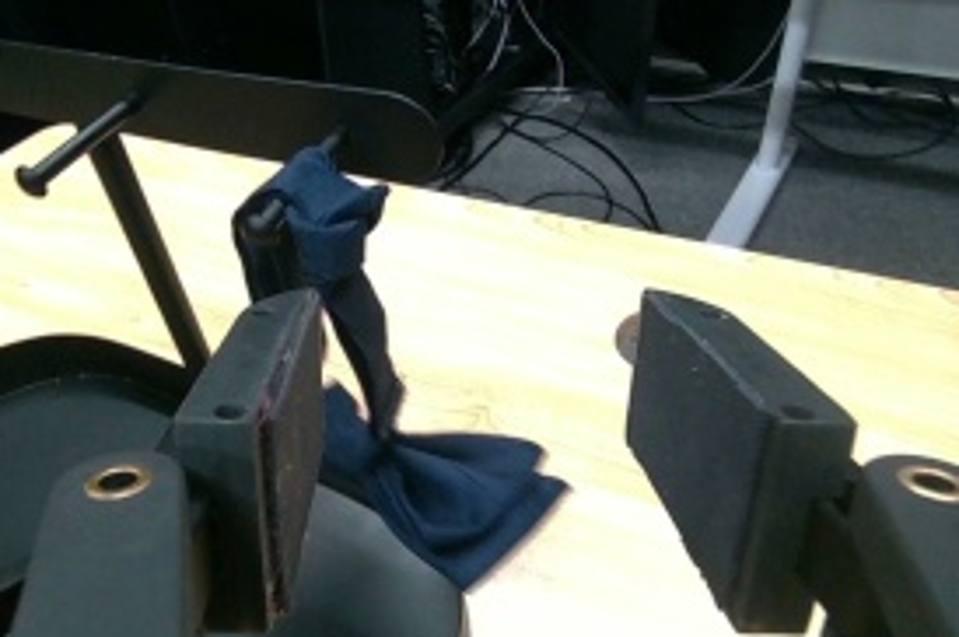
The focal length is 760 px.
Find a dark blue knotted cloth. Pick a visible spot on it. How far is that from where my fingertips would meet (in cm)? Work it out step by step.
Where the fingertips would meet: pixel (475, 369), depth: about 11.2 cm
Dark blue knotted cloth: pixel (456, 488), depth: about 20.5 cm
Forward = object depth - fingertip depth = 20.5 - 11.2 = 9.3 cm
Right of the fingertips: about 0.2 cm
Down from the fingertips: about 3.7 cm
Straight-line distance = sqrt(forward^2 + right^2 + down^2) = sqrt(9.3^2 + 0.2^2 + 3.7^2) = 10.0 cm
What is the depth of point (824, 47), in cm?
139.3
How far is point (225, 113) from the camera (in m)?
0.20
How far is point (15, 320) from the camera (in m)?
0.45
